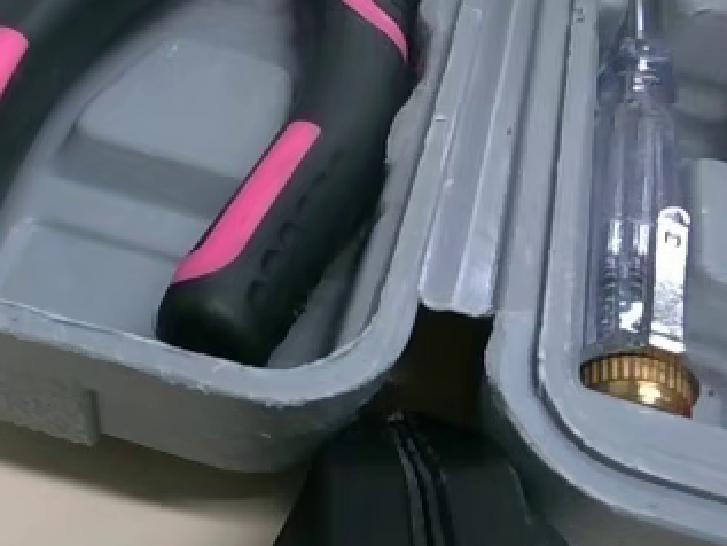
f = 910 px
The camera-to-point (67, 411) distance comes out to 0.086 m.
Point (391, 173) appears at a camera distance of 0.109 m.
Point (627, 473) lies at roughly 0.082 m from the camera.
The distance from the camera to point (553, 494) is 0.082 m.
